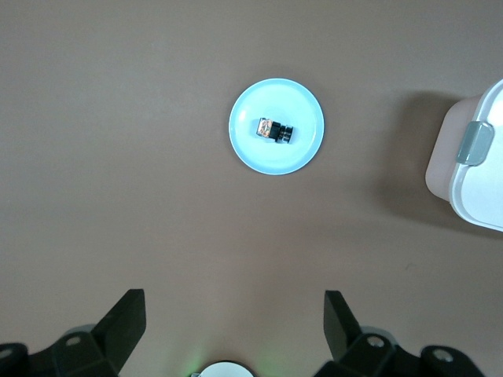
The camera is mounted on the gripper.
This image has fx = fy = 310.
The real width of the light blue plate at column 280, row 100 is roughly 7.3 inches.
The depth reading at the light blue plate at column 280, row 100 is 23.6 inches.
